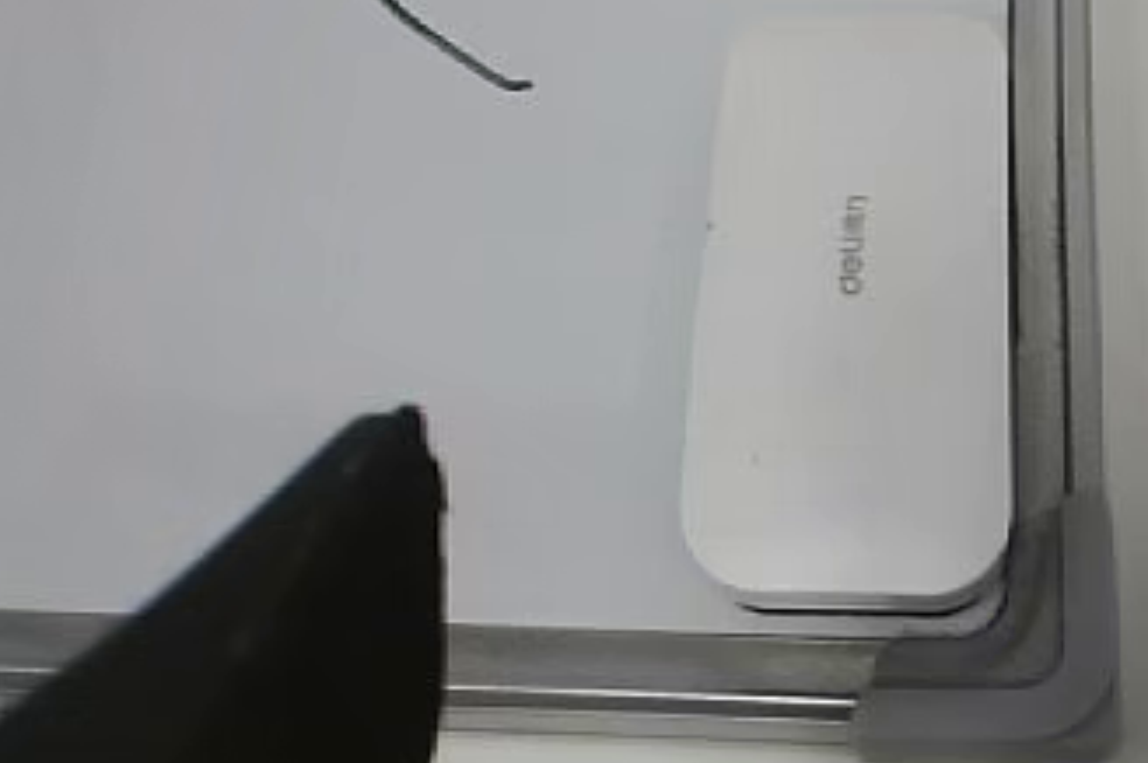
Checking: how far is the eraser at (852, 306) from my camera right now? 358 millimetres
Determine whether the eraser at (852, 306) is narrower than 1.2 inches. no
